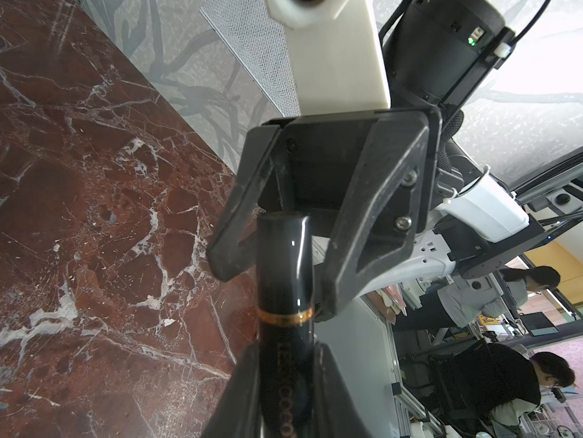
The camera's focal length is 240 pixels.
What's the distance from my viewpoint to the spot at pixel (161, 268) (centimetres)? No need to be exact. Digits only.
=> 38
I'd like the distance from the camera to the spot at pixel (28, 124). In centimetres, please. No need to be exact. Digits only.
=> 33
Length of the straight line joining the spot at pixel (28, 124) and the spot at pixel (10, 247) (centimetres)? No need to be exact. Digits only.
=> 18
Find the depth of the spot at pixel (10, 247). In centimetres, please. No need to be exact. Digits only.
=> 26
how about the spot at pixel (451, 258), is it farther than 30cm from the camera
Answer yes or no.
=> Yes.
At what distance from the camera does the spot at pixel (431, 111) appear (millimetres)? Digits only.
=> 116
